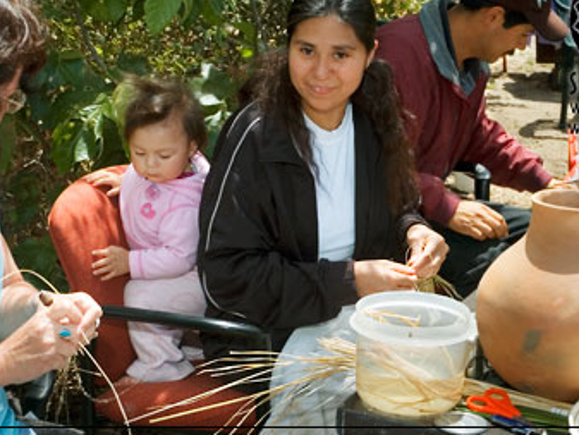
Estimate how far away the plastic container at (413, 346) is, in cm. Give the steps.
Endpoints: (348, 323), (476, 323)
Actual span: about 21.5 cm
Apparent span = 476 - 348 = 128 px
Focal length: about 900 px
Distance = focal length * actual span / apparent span = 900 * 21.5 / 128 = 151.2 cm
